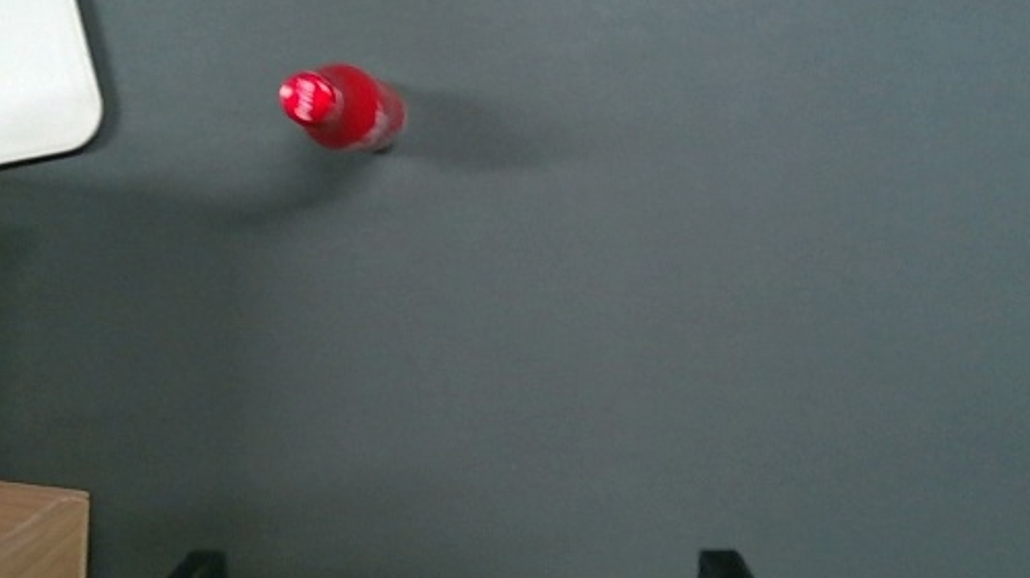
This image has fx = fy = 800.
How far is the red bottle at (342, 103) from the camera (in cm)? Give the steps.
Physical size: about 5.2 cm
Edge pixels: (342, 65), (342, 150)
Size in the image = 150 - 65 = 85 px
Distance from the camera = focal length * physical size / size in the image = 800 * 5.2 / 85 = 48.9 cm
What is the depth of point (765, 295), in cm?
62.7
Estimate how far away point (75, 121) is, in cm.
60.2
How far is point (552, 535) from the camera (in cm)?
65.5
